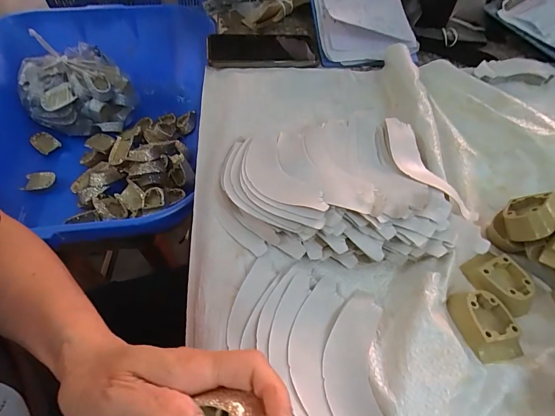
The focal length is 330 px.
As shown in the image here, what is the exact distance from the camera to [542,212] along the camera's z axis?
0.946 ft

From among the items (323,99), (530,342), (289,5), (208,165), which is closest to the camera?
(530,342)

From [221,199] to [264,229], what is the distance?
0.06 m

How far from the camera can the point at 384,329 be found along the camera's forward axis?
267mm

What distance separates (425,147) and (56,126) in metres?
0.72

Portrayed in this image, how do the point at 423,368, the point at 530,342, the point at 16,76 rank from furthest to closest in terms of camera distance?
the point at 16,76 → the point at 530,342 → the point at 423,368

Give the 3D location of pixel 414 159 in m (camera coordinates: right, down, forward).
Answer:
(0.134, -0.048, 0.321)

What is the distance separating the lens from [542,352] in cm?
26.3

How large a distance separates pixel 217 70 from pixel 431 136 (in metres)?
0.30

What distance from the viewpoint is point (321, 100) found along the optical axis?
44.4cm

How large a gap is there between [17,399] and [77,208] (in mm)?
419

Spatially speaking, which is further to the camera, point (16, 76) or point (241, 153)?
point (16, 76)

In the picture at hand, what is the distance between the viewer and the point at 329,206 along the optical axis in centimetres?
28.4

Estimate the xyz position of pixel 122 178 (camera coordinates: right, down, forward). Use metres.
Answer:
(-0.287, -0.056, 0.602)

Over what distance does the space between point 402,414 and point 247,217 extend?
19.0 cm

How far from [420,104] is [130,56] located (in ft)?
2.33

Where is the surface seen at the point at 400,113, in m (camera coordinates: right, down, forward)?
(0.151, -0.116, 0.402)

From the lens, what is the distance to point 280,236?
298mm

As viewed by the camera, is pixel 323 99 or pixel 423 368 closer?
pixel 423 368

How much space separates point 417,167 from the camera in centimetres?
31.6

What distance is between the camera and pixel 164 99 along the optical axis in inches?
32.11

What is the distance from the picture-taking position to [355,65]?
49.3 cm
